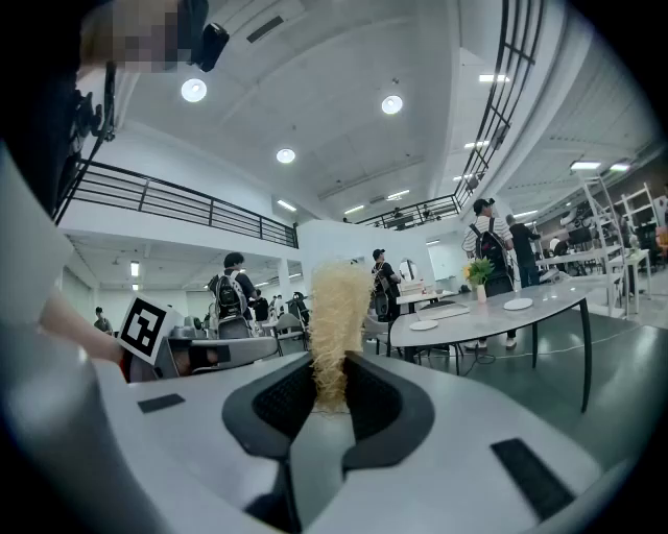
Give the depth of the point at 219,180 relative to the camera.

3303 mm

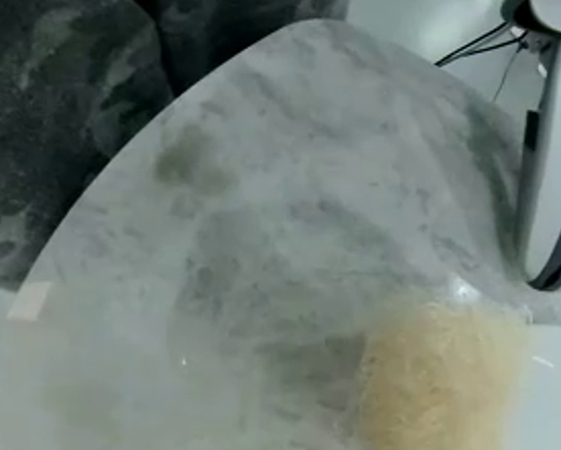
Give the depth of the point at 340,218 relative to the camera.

138 mm

